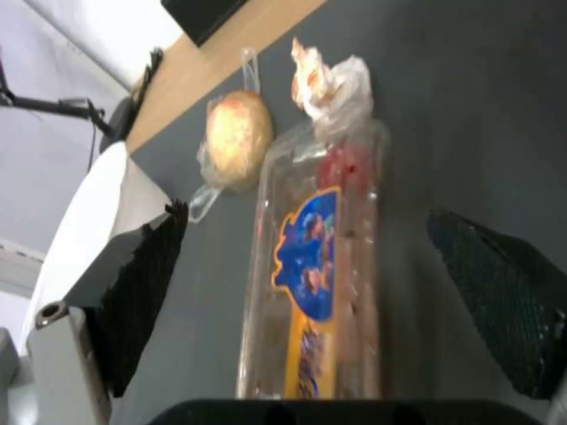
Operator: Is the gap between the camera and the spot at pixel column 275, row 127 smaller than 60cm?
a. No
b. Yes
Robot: b
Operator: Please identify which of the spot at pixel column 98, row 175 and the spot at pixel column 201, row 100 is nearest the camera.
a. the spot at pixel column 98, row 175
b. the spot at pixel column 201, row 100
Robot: a
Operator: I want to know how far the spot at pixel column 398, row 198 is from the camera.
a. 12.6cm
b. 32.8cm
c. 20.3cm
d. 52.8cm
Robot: c
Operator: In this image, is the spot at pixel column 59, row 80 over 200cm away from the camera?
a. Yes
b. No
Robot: b
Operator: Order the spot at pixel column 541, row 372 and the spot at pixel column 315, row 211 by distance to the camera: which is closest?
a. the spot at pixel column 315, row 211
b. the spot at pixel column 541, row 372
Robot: b
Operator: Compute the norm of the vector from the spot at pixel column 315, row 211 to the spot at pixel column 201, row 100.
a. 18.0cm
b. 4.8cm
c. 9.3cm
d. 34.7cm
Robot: d
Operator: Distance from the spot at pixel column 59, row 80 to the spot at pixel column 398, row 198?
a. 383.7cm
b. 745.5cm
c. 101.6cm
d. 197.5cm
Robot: c
